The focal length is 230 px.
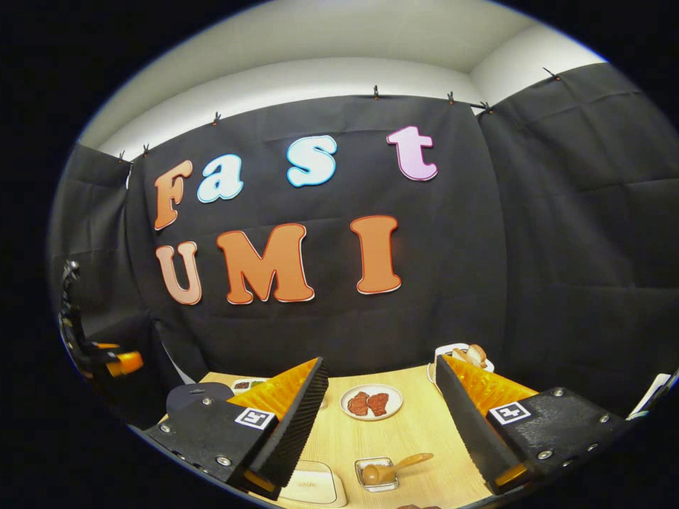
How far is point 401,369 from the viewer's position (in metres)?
0.82

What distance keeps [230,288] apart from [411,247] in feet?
2.38

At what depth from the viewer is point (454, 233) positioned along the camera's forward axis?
78.3cm

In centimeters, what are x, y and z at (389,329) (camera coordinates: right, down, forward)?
(18.4, 32.9, 81.1)

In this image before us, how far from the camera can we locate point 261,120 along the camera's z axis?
79.3cm

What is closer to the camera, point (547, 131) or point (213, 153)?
point (547, 131)

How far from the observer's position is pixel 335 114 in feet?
2.57

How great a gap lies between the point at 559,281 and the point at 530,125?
2.406ft

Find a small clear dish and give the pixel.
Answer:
(377, 474)

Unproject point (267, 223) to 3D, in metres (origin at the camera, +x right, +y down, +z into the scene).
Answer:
(-0.272, -0.131, 0.805)

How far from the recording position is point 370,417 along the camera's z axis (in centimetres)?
49.0

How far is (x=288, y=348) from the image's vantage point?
32.73 inches

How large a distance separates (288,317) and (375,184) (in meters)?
0.65

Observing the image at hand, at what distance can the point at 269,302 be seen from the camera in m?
0.82

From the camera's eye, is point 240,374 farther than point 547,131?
Yes

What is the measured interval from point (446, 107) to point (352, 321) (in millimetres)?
1172

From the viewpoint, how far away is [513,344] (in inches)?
27.23
